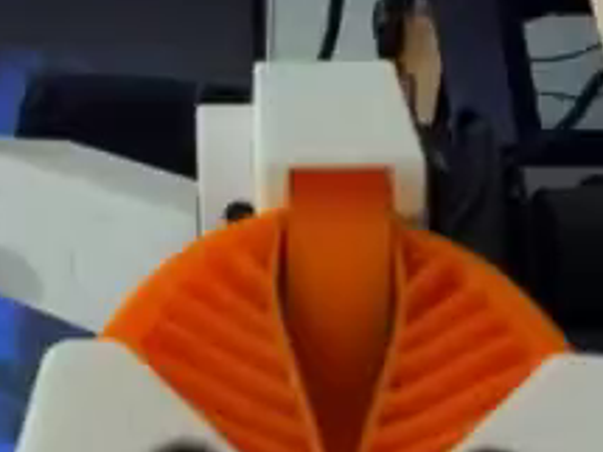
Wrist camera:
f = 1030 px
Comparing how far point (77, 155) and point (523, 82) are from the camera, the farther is point (523, 82).
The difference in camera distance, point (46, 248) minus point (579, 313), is -10 cm.
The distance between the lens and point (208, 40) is 209 cm.
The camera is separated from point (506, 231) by 39 cm.
